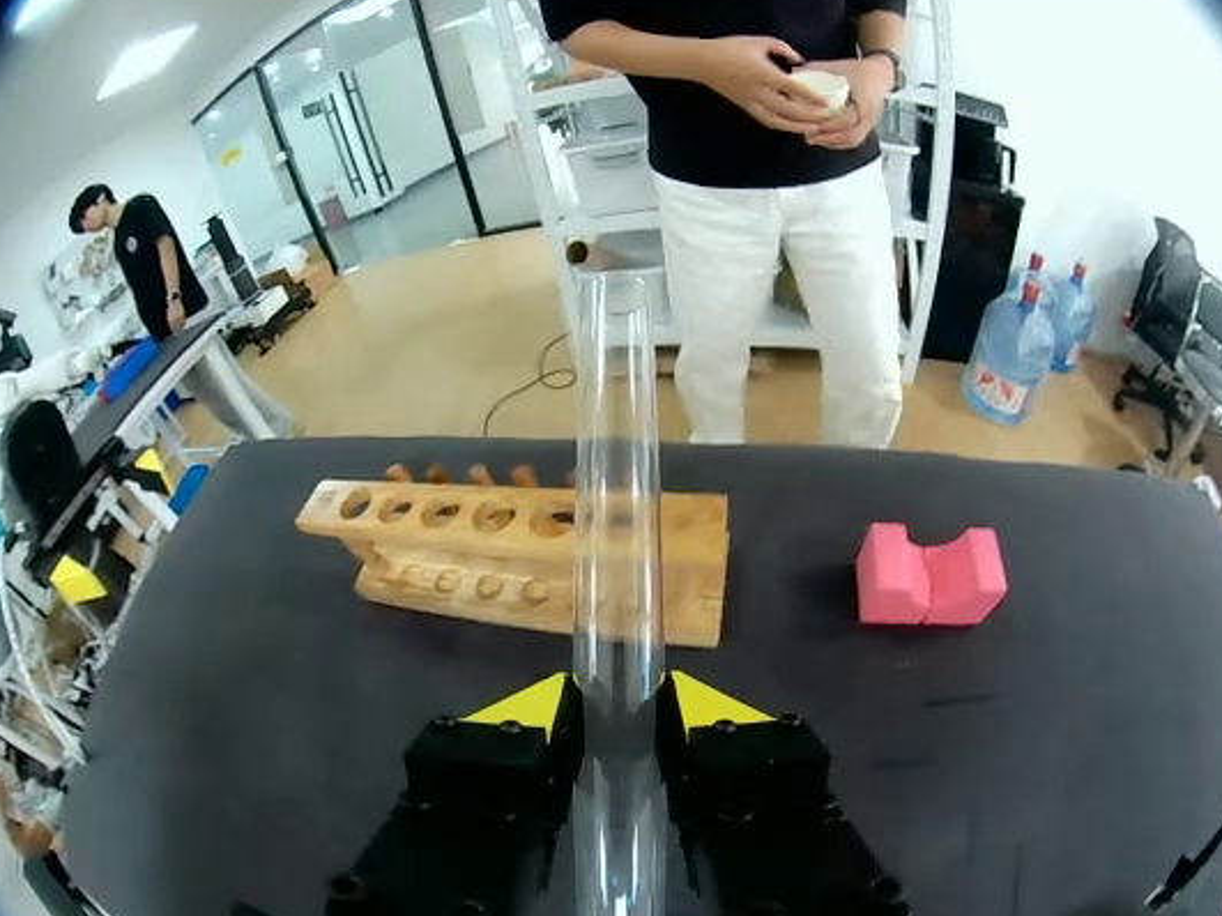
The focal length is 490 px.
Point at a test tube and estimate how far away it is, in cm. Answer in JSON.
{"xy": [620, 804], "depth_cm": 9.3}
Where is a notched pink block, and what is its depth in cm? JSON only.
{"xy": [967, 569], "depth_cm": 21.7}
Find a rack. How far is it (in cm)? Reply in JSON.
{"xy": [783, 327], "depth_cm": 145.5}
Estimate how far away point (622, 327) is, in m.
0.131
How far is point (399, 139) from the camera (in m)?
2.488
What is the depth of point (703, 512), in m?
0.203
